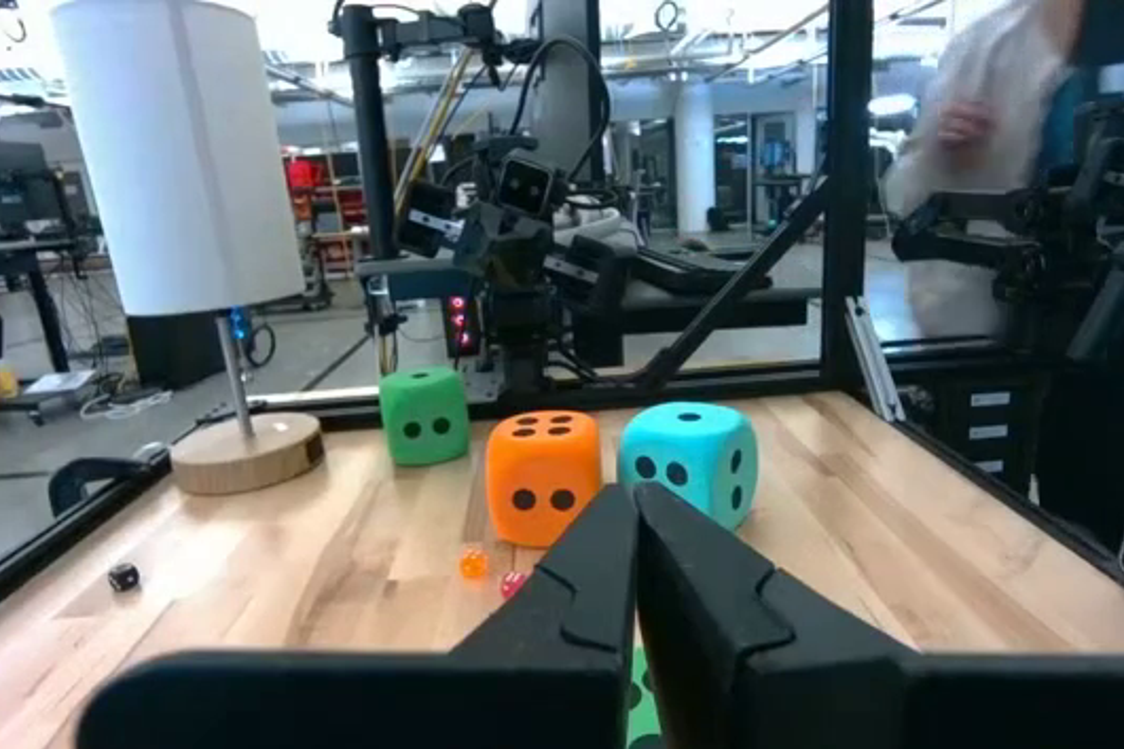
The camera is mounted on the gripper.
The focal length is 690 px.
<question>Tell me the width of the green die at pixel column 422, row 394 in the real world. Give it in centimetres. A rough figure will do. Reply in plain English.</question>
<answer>The green die at pixel column 422, row 394 is approximately 8 cm in width.</answer>
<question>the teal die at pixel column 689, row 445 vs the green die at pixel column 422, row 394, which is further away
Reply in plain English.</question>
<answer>Between the green die at pixel column 422, row 394 and the teal die at pixel column 689, row 445, the one that lies farther from the camera is the green die.</answer>
